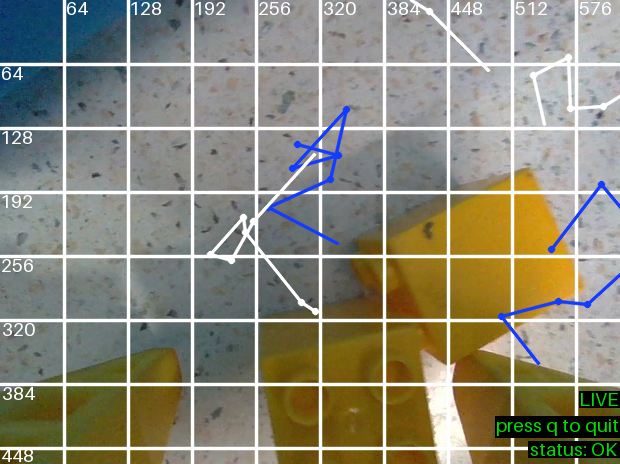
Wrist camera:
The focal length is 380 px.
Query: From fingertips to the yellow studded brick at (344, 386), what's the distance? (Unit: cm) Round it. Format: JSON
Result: {"result_cm": 2}
